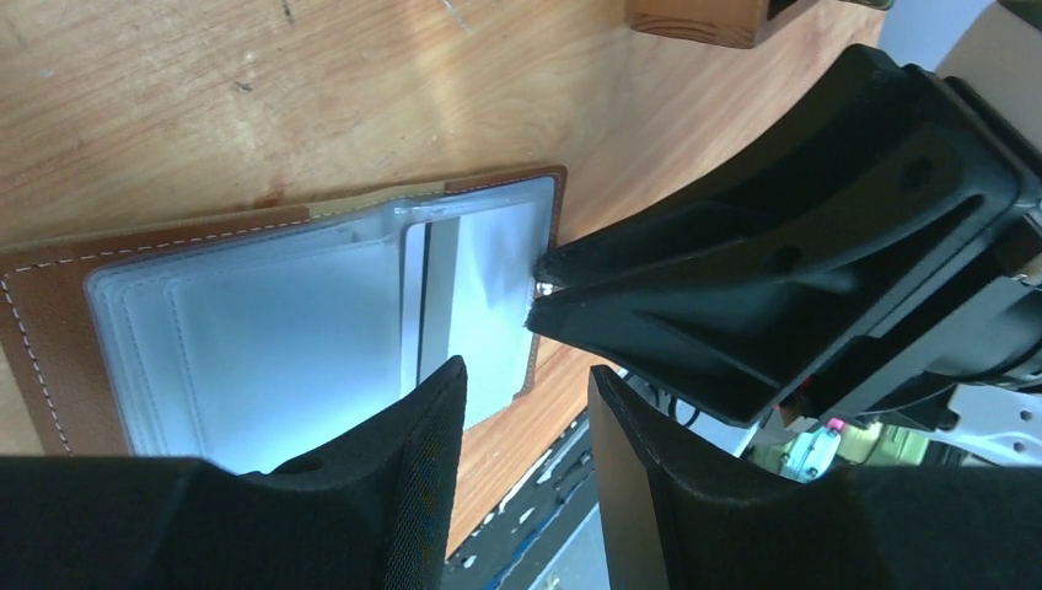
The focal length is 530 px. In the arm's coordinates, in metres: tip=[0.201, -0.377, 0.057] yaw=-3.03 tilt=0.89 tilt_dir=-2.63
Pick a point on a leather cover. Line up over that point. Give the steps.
Leather cover: at (48, 337)
Where the gripper would land: (446, 318)
Error right in the picture ≈ -0.089 m
Error up in the picture ≈ 0.035 m (measured in the arm's xy plane; from this camera angle, the point appears below the landing spot)
Picture right, in the arm's axes = (cos(yaw), sin(yaw)) = (cos(-3.03), sin(-3.03)) = (-0.994, -0.111)
Picture up, in the arm's axes = (-sin(yaw), cos(yaw)) = (0.111, -0.994)
Move = error right * picture right + error up * picture up = -0.089 * (-0.994, -0.111) + 0.035 * (0.111, -0.994) = (0.092, -0.025) m
New position = tip + move = (0.201, -0.377) + (0.092, -0.025) = (0.293, -0.402) m
Distance to move = sqrt(0.092^2 + (-0.025)^2) = 0.095 m
Lined up already (within 0.02 m)? 0.095 >= 0.02, so no
